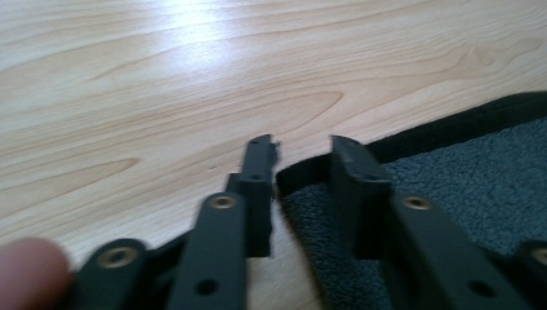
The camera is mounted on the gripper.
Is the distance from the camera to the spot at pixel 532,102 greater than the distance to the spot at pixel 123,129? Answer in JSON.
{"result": true}
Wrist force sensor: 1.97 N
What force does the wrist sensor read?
1.97 N
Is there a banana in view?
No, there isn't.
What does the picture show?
A black gripper is positioned at the corner of a dark blue-grey cloth with black edging on a light wood-grain surface, with a fingertip visible at the lower left.
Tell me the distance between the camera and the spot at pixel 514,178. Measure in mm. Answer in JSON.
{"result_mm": 117}
